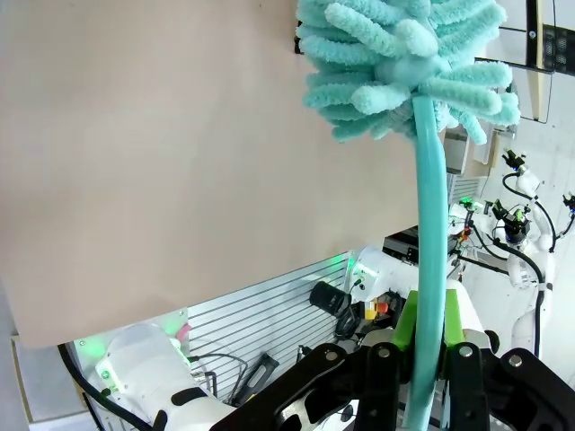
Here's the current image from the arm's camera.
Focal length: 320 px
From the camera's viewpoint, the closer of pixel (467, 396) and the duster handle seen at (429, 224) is pixel (467, 396).
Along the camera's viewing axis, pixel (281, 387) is 0.088 m out.
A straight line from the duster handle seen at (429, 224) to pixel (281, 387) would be 0.069 m long.
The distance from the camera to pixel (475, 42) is 0.104 m.
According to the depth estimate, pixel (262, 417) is 0.077 m from the camera.
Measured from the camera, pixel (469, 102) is 0.095 m away.
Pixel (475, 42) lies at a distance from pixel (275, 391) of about 0.150 m.
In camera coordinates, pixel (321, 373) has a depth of 0.092 m.
